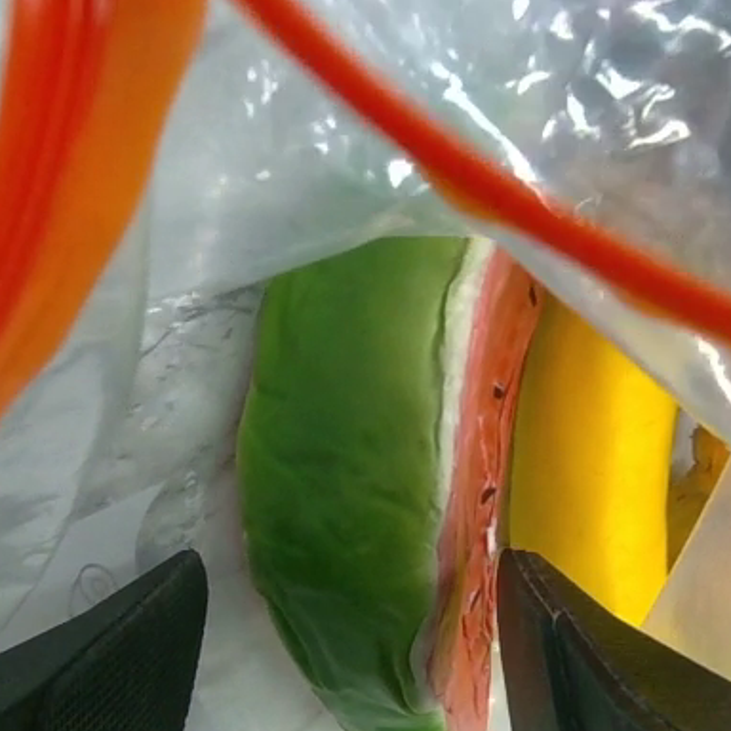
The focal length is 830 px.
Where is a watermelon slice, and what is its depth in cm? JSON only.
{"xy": [396, 326], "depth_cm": 13.1}
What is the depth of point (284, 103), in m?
0.141
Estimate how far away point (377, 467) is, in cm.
13.3
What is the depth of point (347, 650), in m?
0.142
